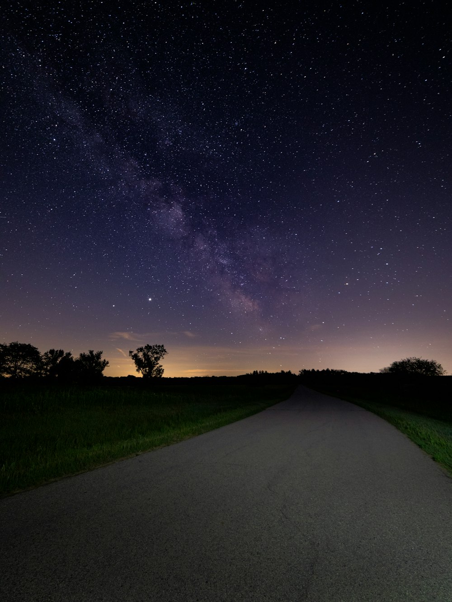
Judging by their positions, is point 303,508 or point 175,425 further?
point 175,425

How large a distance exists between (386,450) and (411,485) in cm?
295

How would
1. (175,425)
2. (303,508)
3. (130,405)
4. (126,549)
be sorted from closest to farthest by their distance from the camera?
(126,549) < (303,508) < (175,425) < (130,405)

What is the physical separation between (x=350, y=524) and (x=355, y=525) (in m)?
0.06

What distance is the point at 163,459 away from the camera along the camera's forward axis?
6.55m

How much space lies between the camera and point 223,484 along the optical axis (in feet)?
16.2

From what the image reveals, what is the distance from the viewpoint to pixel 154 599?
232 centimetres

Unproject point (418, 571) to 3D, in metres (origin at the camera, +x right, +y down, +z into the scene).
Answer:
(1.81, 2.55, 2.73)

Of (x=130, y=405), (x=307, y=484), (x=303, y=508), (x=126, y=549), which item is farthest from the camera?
(x=130, y=405)

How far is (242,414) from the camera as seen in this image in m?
15.2

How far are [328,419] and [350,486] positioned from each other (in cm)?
956

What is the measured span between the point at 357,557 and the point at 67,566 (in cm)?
283

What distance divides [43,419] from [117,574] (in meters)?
11.0

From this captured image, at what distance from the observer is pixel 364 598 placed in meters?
2.39

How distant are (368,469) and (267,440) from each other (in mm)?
3220

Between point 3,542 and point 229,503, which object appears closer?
point 3,542

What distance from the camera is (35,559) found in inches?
111

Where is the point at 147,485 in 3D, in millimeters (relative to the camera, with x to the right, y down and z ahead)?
(-1305, 3076, 4840)

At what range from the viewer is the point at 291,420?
43.5 ft

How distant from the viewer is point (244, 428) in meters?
10.8

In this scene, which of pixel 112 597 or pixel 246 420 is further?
pixel 246 420

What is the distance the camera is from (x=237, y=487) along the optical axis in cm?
480

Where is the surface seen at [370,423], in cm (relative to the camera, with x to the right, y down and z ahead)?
(632, 536, 1269)
